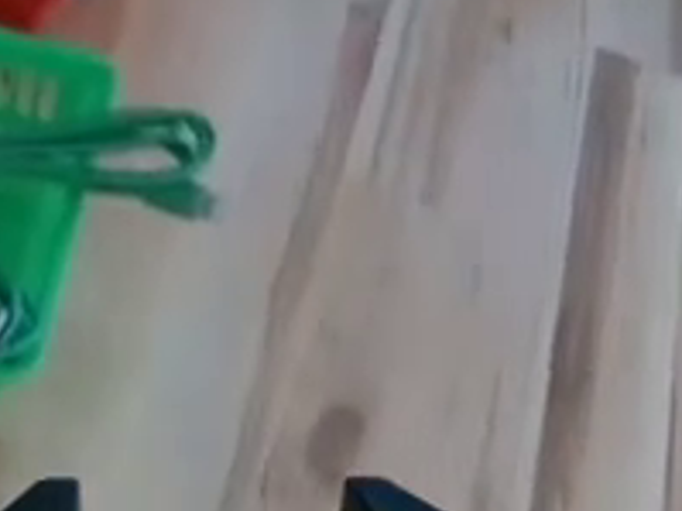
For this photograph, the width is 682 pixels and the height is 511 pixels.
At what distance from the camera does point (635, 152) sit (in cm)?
47.4

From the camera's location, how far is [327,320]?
0.38m

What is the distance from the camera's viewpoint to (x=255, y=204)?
15.72 inches

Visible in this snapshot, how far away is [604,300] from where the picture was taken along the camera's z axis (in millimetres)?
428

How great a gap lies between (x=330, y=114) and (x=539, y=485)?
156 millimetres

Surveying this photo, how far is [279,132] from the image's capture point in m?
0.42

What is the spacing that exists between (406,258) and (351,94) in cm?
7.5

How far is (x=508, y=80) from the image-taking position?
474 millimetres

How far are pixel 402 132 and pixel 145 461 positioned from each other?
0.569ft

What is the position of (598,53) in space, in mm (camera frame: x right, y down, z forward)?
(103, -83, 500)

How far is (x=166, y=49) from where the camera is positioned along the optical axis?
425 millimetres

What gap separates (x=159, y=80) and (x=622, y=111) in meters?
0.19

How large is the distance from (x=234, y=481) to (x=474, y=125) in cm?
18.5

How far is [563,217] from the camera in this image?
443 mm

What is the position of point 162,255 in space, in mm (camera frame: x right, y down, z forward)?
(-61, 0, 375)

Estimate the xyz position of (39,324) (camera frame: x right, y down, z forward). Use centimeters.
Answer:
(-7.7, 1.7, 27.6)

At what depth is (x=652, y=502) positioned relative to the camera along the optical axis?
15.21 inches
